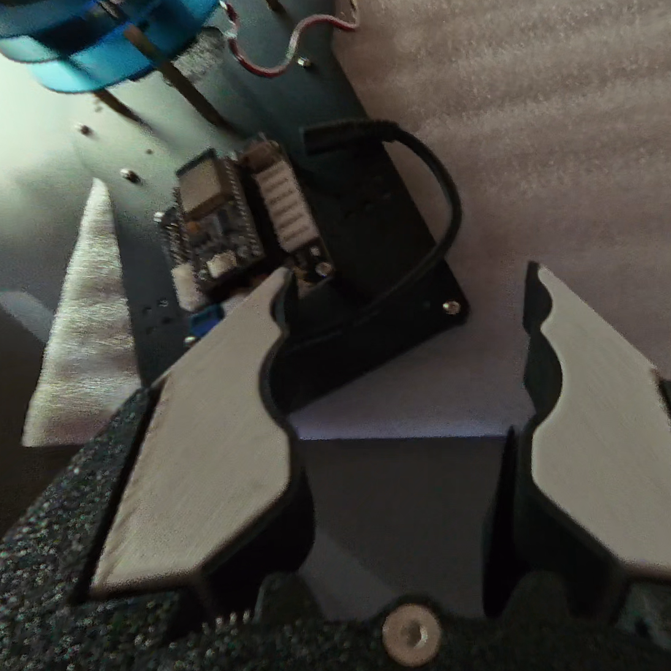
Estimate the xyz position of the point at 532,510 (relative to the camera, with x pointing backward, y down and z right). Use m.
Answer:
(-0.068, 0.025, 0.029)

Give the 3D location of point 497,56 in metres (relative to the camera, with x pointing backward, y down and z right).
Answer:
(-0.199, -0.120, 0.072)

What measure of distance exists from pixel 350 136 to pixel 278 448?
152 mm

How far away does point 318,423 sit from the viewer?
0.615 ft

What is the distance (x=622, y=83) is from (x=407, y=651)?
0.672 feet

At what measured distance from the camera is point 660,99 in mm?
162

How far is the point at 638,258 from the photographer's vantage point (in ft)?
0.49

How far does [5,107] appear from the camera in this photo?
35.4 cm

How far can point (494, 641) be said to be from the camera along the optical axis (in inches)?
1.96

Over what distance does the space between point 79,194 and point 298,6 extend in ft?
0.50

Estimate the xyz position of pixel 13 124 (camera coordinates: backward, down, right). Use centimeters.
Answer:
(-34.3, -13.3, -19.2)

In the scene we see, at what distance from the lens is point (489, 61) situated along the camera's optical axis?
200 mm

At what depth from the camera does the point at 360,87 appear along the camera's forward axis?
8.91 inches

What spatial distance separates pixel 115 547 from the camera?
0.07 metres

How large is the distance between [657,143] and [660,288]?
0.186 ft

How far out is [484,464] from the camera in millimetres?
157
